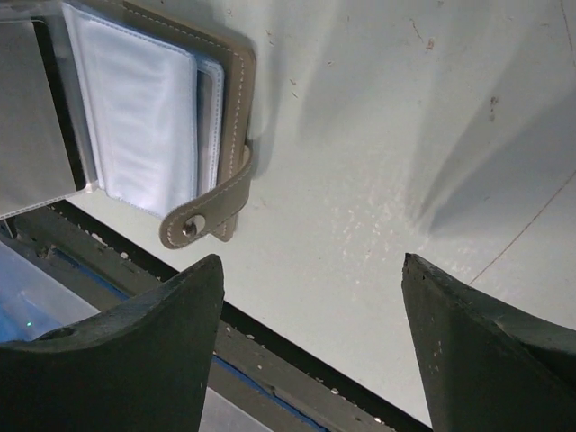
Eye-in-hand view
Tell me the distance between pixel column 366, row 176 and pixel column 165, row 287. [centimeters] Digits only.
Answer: 8
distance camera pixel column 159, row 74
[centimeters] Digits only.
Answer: 15
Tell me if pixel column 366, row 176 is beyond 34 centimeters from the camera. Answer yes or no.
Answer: no
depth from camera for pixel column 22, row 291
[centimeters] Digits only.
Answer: 49
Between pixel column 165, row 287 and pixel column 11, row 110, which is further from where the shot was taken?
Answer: pixel column 11, row 110
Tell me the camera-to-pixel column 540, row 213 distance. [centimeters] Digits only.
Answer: 12
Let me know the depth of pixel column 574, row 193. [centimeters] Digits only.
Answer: 11
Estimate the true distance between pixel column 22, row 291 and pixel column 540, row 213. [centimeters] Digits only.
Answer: 55
